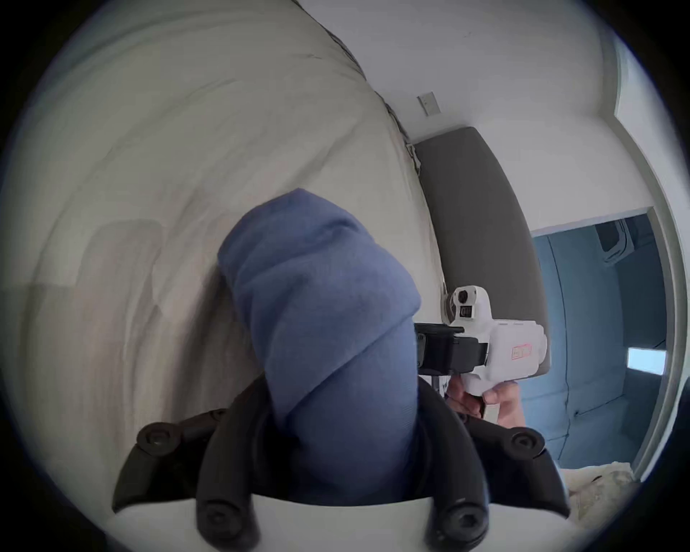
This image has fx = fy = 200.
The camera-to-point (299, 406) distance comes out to 2.5 inches.
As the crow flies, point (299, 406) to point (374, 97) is 40.8 inches.
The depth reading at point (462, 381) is 7.6 inches.
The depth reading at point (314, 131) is 8.1 inches.
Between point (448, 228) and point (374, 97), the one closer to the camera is point (374, 97).
